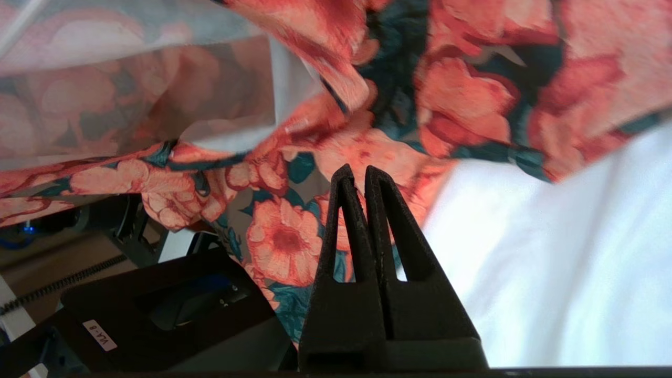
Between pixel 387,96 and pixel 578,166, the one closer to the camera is pixel 578,166.
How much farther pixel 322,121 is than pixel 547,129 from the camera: 90 mm.
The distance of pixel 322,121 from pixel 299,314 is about 216 mm.
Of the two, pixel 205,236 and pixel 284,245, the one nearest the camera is pixel 284,245.
